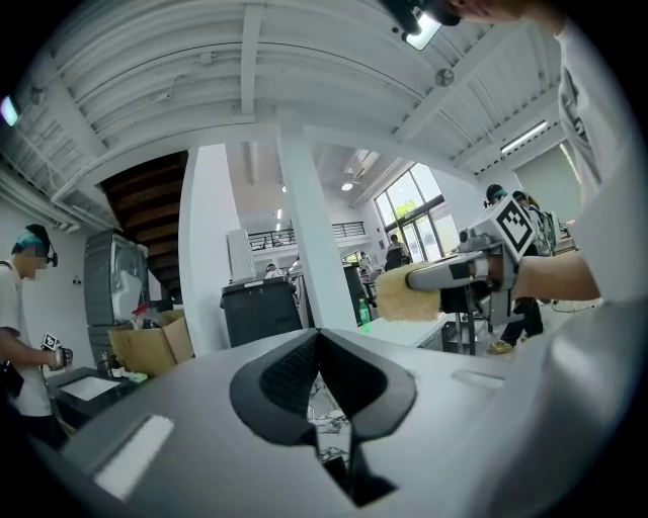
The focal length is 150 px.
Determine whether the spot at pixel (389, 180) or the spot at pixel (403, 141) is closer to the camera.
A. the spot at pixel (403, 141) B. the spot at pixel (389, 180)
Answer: A
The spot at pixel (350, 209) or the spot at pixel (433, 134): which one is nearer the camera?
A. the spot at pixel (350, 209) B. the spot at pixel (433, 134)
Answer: B
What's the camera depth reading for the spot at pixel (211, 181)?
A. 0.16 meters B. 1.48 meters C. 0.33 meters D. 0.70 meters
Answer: B
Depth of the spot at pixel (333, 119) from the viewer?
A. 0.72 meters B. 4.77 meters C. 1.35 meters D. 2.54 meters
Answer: C
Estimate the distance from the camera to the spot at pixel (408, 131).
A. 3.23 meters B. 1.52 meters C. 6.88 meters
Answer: B
